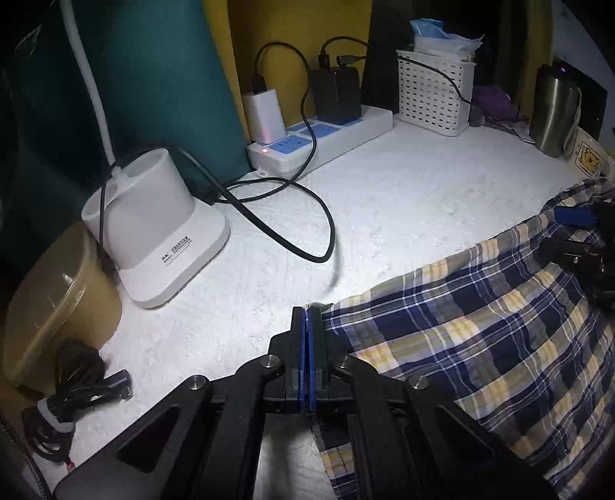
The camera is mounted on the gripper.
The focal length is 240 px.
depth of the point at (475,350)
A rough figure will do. 4 inches
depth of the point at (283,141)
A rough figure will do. 9 inches
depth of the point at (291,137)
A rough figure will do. 9 inches
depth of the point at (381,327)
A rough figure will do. 5 inches
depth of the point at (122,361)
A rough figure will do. 5 inches
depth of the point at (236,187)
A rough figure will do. 9 inches
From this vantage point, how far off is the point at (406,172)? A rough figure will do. 8 inches
